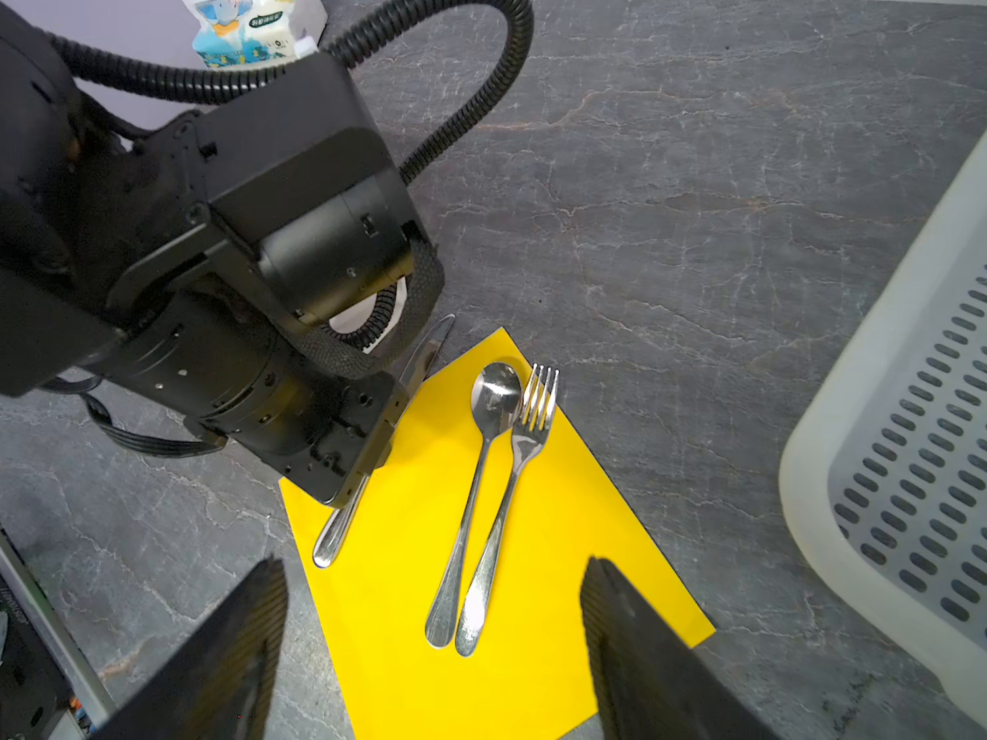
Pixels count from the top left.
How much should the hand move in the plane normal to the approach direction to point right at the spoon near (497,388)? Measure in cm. Aligning the claw with the spoon near (497,388) in the gripper's own frame takes 4.9 cm right and 8.6 cm down.
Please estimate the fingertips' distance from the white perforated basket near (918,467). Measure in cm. The gap from the gripper tips to the white perforated basket near (918,467) is around 28.2 cm.
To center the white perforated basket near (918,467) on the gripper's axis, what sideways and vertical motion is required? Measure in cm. To line the gripper up with the white perforated basket near (918,467) in its own frame, it should move 25.0 cm right and 7.3 cm down.
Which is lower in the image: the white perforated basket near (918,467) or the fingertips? In the image, the fingertips appear lower than the white perforated basket near (918,467).
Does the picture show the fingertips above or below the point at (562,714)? In the picture, the fingertips are above the point at (562,714).
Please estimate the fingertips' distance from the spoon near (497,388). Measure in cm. The gap from the gripper tips to the spoon near (497,388) is around 22.1 cm.
